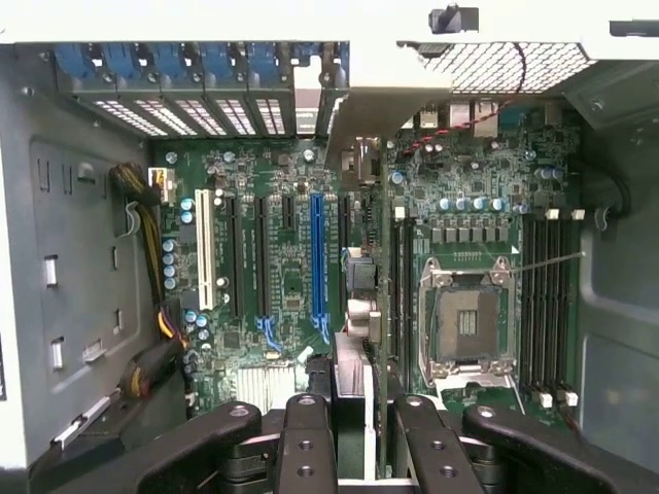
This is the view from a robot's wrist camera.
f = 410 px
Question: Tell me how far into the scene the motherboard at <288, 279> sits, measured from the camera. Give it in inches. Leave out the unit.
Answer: 12.1

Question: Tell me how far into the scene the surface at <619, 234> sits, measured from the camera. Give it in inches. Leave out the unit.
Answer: 11.2

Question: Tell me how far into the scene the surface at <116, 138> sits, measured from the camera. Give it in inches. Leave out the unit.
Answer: 9.8

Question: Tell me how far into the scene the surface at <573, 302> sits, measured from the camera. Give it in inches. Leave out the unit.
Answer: 12.7

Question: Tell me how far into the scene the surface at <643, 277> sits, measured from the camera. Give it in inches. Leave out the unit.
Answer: 10.4

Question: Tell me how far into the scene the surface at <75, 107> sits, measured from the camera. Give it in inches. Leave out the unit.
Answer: 8.0

